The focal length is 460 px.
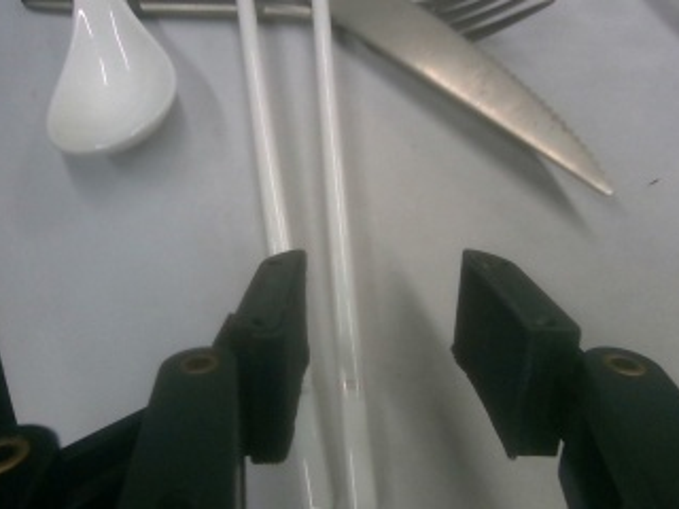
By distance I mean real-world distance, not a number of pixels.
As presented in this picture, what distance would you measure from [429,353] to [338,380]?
0.088ft

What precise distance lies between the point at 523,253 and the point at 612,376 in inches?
2.92

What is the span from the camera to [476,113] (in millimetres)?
140

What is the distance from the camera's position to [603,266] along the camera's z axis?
132 millimetres

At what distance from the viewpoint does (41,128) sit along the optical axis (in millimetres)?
163

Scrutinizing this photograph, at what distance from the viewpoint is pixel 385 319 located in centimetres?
13.3

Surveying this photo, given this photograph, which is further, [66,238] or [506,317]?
[66,238]

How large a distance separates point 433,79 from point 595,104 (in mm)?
52

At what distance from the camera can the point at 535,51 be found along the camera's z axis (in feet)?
0.502

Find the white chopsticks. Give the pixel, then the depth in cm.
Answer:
[334, 194], 14.5 cm

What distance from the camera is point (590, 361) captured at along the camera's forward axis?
68mm

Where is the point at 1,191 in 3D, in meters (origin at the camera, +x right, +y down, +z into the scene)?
(-0.116, -0.021, 0.157)

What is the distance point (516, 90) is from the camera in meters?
0.136

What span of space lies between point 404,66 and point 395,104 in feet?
0.039

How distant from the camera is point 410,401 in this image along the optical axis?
126 millimetres

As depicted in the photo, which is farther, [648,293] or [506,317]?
[648,293]

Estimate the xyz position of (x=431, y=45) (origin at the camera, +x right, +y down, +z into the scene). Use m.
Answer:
(0.029, -0.066, 0.146)

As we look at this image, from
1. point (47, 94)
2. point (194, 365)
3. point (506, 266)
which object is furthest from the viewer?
point (47, 94)
